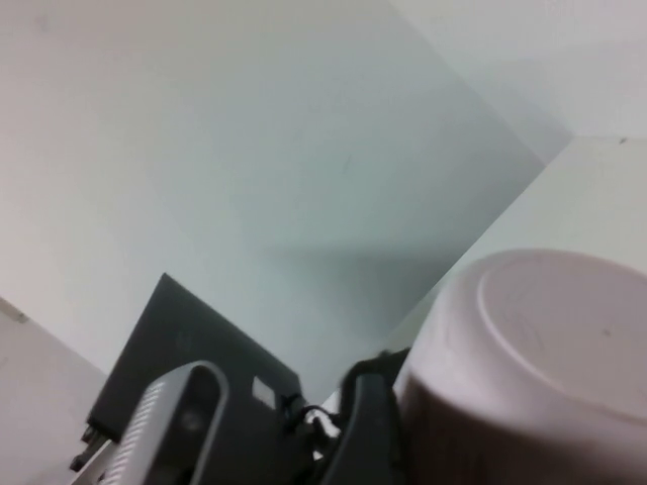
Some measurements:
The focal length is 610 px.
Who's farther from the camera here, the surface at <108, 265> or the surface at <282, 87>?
The surface at <108, 265>

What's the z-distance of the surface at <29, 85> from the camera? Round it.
Around 43 inches

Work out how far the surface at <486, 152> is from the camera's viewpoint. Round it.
Around 43 inches

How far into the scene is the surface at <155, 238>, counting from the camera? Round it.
Around 47 inches

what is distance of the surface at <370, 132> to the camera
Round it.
Around 43 inches

